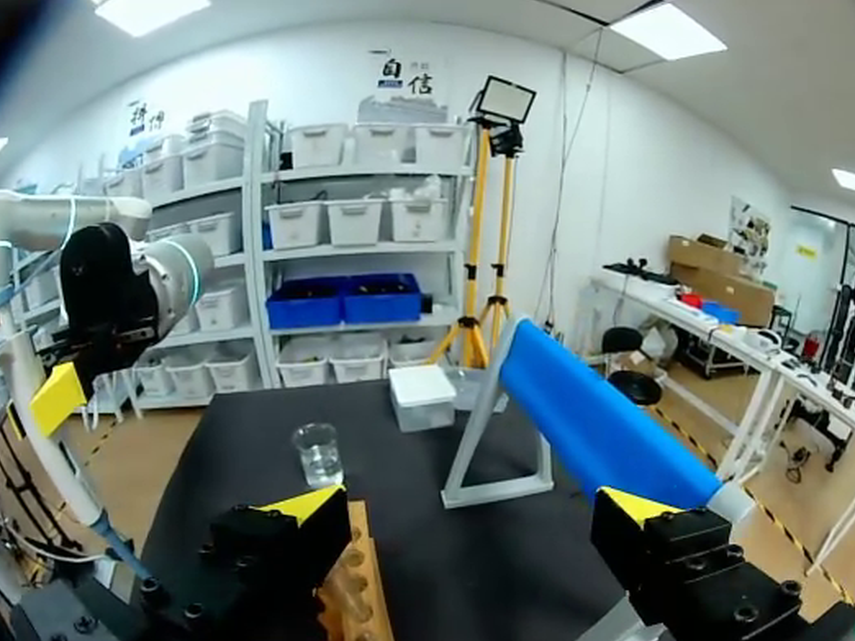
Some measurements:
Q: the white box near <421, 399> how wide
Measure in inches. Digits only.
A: 4.4
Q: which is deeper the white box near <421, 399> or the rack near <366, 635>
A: white box
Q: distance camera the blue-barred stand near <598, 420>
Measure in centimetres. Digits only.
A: 22.5
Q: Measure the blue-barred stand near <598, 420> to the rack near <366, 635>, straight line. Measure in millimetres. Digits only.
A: 249
